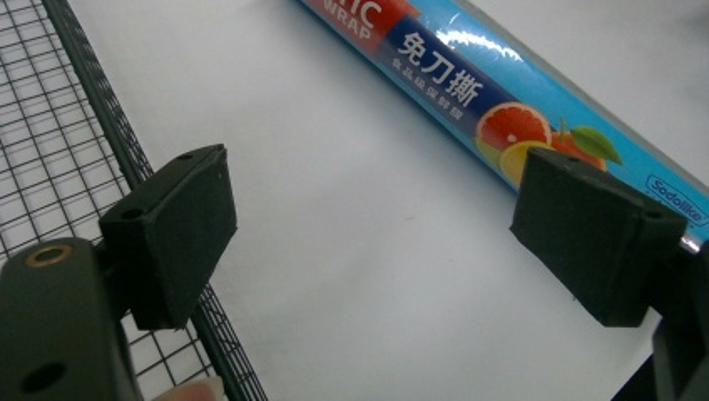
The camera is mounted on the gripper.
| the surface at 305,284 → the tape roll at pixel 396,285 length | not in frame |
| roll pixel | 502,92 |
